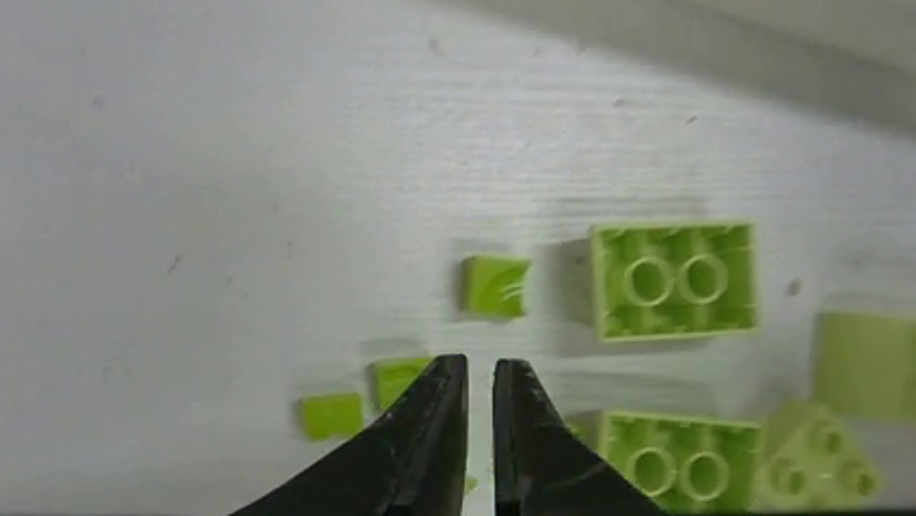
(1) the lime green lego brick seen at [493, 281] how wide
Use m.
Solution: roughly 0.016 m
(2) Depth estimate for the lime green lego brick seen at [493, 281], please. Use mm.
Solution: roughly 228 mm
